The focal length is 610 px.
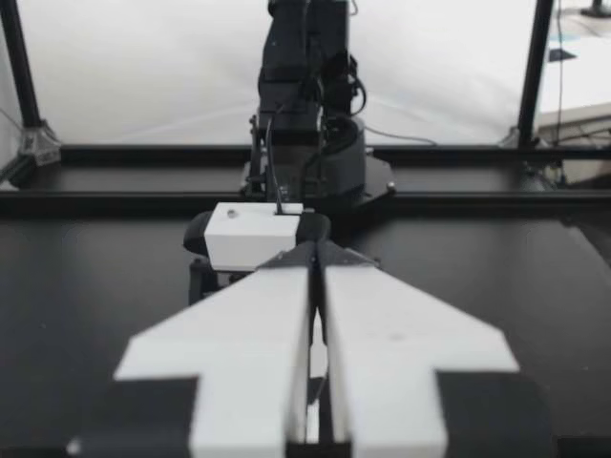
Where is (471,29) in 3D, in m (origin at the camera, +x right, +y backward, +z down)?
(0.221, -0.917, -0.297)

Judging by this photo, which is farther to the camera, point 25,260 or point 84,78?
point 84,78

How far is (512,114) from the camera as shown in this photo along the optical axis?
3.122 feet

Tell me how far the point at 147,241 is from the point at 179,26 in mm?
399

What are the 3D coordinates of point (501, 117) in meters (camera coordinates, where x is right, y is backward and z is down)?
(0.279, -0.959, -0.170)

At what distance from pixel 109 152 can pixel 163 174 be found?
0.373ft

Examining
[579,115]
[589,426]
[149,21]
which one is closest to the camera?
[589,426]

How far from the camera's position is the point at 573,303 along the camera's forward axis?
1.945ft

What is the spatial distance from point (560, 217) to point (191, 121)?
1.950 ft

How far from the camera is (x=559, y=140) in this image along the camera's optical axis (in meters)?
1.045

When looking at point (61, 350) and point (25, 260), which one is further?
point (25, 260)

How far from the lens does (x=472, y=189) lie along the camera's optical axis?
2.694 feet

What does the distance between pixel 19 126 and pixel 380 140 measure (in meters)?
0.550

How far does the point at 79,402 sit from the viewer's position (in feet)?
1.581

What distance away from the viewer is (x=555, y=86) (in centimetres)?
119.5

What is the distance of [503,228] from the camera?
72.4 centimetres

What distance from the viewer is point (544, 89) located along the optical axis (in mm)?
1181

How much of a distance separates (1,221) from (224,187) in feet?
0.912

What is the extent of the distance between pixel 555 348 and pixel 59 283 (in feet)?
1.597

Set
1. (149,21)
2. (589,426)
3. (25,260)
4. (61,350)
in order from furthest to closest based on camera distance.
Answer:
(149,21) > (25,260) > (61,350) > (589,426)

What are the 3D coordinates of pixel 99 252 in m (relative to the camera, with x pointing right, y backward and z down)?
(-0.251, -0.681, 0.030)

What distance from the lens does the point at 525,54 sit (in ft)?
2.988

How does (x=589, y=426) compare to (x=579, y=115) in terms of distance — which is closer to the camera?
(x=589, y=426)
